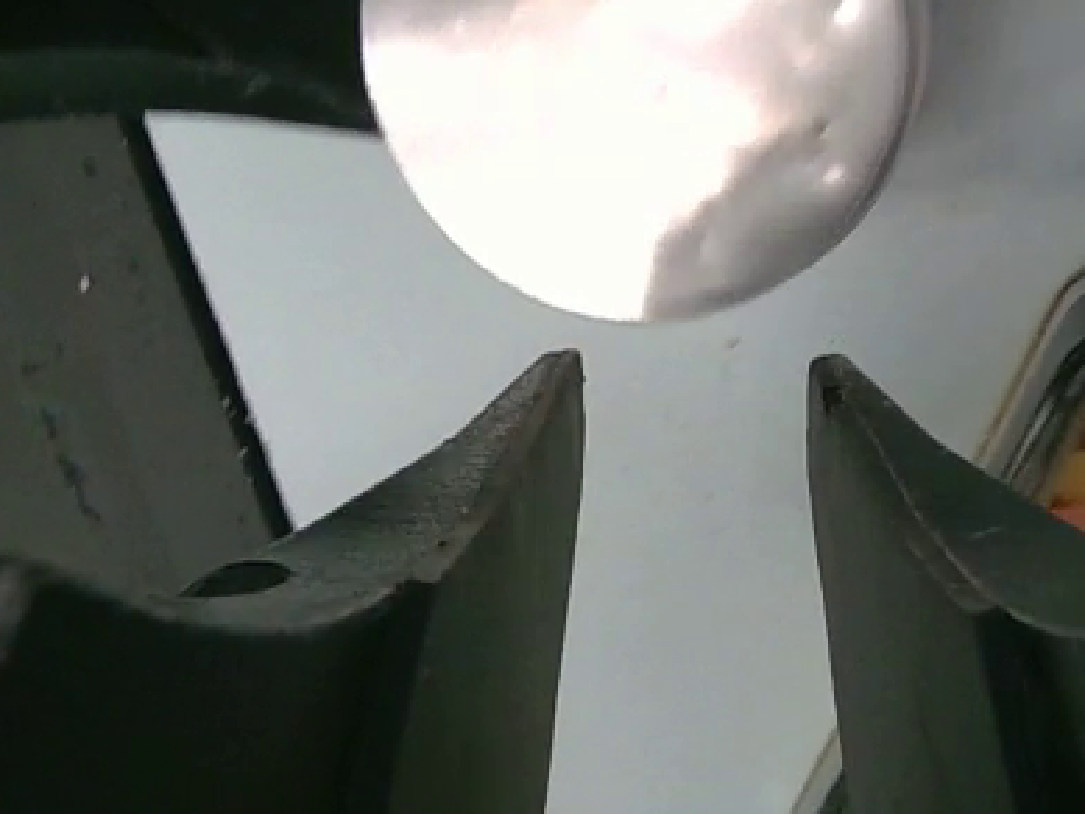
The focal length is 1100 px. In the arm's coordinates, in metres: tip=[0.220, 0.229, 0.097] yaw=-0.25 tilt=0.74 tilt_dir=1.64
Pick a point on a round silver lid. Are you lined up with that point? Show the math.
Round silver lid: at (642, 6)
Spot straight below the gripper: (807, 260)
Offset right in the picture: about -0.008 m
Offset up in the picture: about 0.050 m
Picture right, in the arm's axes = (cos(yaw), sin(yaw)) = (cos(-0.25), sin(-0.25)) = (0.969, -0.247)
Picture up, in the arm's axes = (-sin(yaw), cos(yaw)) = (0.247, 0.969)
Move = offset right * picture right + offset up * picture up = -0.008 * (0.969, -0.247) + 0.050 * (0.247, 0.969) = (0.005, 0.050) m
New position = tip + move = (0.220, 0.229) + (0.005, 0.050) = (0.225, 0.279) m
Distance to move = sqrt(0.005^2 + 0.050^2) = 0.050 m
Lined up (within 0.02 m)? 0.050 >= 0.02, so no
